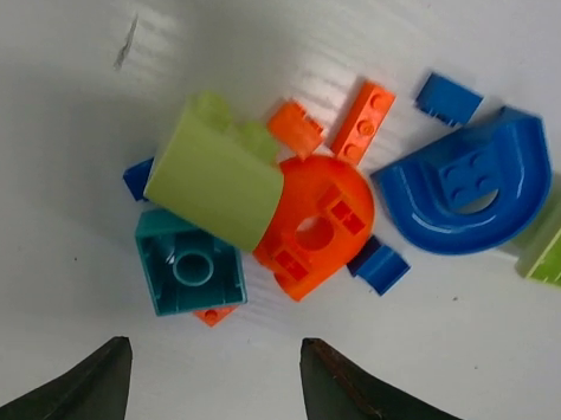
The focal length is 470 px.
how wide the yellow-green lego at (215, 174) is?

3.1 cm

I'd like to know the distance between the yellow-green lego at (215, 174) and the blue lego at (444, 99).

7.9 cm

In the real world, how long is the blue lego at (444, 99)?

1.7 cm

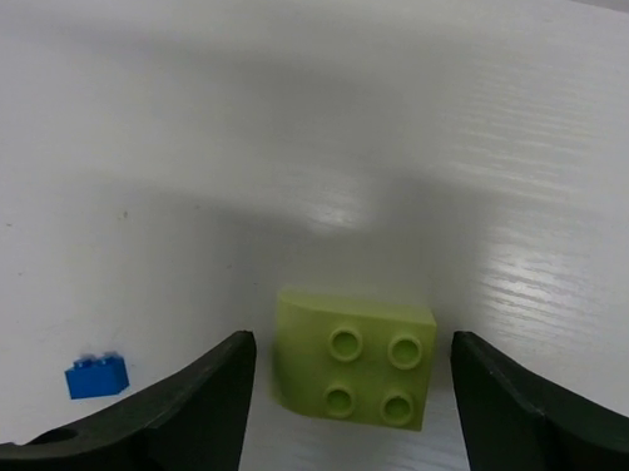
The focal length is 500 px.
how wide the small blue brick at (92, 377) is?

1.2 cm

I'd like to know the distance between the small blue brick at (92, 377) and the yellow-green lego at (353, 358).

8.7 cm

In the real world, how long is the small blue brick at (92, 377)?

1.8 cm

